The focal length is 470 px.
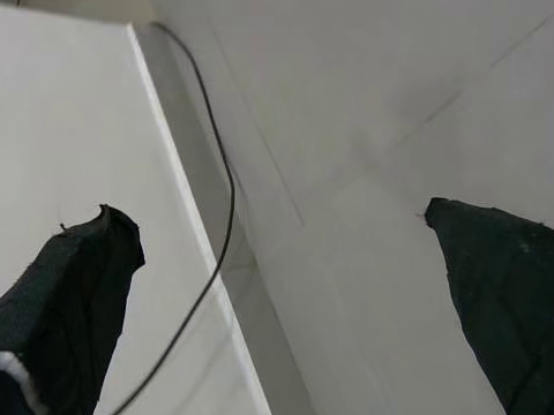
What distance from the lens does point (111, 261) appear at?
86mm

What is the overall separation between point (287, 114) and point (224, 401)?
0.426m

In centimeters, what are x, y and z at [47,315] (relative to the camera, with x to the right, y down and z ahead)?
(-3.2, 1.5, 6.5)

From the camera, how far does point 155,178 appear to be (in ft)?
2.367

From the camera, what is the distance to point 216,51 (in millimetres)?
892

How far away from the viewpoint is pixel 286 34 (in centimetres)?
75.1

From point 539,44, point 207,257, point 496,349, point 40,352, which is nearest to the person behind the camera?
point 40,352

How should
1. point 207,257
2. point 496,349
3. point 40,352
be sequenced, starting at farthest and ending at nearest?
point 207,257 > point 496,349 > point 40,352

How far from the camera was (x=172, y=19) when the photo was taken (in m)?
1.014

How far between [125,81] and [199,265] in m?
0.330

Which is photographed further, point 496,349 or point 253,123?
point 253,123

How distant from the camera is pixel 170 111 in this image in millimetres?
804

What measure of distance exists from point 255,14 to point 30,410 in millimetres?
817

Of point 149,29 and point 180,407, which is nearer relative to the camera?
point 180,407

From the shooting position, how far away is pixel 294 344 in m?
0.780

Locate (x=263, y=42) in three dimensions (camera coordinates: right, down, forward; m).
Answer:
(-0.021, -0.277, 0.789)

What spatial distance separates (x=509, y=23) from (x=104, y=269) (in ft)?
1.695

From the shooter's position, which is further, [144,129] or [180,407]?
[144,129]

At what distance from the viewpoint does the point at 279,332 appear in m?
0.767

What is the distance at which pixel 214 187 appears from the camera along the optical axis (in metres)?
0.801

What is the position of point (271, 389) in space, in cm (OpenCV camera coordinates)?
(-0.7, 26.2, 70.5)

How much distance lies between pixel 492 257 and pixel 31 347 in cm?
7.3

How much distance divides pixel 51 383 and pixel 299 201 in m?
0.685
